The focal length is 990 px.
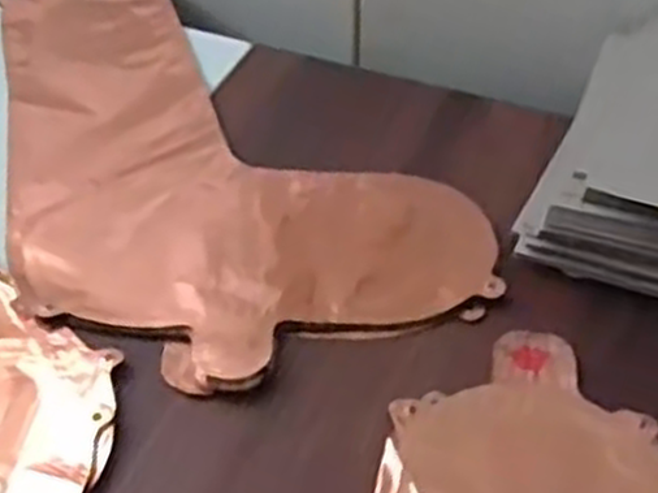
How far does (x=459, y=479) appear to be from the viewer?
442 millimetres

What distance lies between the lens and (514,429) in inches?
18.19

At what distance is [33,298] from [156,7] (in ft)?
0.98

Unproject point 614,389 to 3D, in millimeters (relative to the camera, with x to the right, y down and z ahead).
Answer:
(136, 69, 480)

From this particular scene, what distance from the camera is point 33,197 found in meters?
0.58

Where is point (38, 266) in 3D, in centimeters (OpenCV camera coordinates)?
(-16.0, 1.1, 53.7)

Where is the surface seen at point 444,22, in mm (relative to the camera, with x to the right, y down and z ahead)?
(77, -150, 699)

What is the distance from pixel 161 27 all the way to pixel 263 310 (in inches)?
11.37

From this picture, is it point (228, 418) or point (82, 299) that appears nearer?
point (228, 418)

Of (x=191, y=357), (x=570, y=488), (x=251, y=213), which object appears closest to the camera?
(x=570, y=488)

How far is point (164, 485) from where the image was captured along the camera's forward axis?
43.8 cm

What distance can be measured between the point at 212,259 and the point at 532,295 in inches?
6.73

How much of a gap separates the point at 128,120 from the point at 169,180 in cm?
6.9

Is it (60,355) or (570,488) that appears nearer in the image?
(570,488)

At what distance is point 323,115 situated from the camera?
642 mm

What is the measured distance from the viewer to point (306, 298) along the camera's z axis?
0.52m

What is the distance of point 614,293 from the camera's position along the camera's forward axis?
1.712 ft

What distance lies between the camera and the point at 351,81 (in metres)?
0.67

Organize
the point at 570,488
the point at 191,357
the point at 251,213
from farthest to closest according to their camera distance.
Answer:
the point at 251,213, the point at 191,357, the point at 570,488

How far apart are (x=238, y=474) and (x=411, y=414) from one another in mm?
87

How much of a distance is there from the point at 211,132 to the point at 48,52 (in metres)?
0.15

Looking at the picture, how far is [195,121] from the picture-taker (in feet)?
2.09
